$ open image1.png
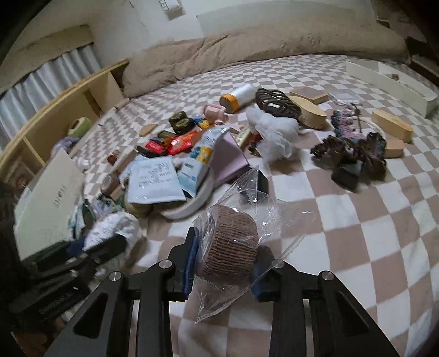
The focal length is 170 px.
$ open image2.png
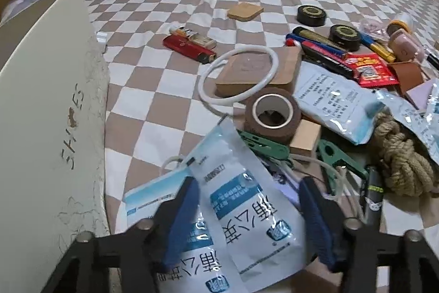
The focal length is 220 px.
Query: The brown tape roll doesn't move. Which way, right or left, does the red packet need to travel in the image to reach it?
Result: left
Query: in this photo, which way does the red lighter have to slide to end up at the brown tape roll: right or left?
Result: right
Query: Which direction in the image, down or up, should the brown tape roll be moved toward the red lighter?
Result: up
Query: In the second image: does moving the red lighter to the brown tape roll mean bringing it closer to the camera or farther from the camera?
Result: closer
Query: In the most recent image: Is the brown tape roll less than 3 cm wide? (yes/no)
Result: no
